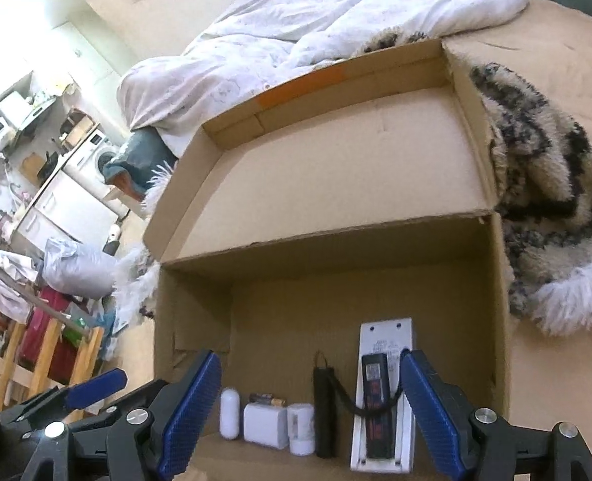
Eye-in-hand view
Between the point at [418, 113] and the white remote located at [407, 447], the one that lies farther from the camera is the point at [418, 113].
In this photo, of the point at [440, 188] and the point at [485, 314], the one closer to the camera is the point at [440, 188].
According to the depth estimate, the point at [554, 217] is 21.5 cm from the camera.
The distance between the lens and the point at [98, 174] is 246.0 cm.
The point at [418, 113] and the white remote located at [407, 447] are 25.5 cm apart.
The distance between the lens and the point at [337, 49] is 72.7 cm.
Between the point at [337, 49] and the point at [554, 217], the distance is 73.2 cm.
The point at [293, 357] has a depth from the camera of 28.7 cm.
